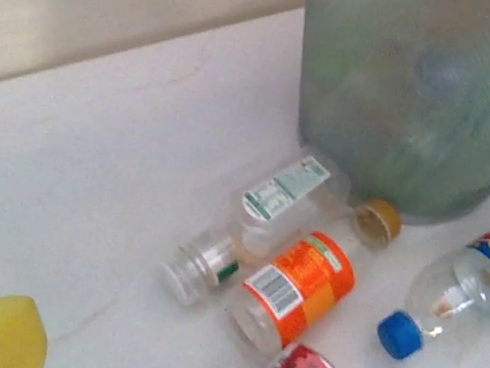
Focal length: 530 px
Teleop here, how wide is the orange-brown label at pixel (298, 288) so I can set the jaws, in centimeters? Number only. 5.0
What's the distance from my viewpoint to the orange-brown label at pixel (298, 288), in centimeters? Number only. 36.7
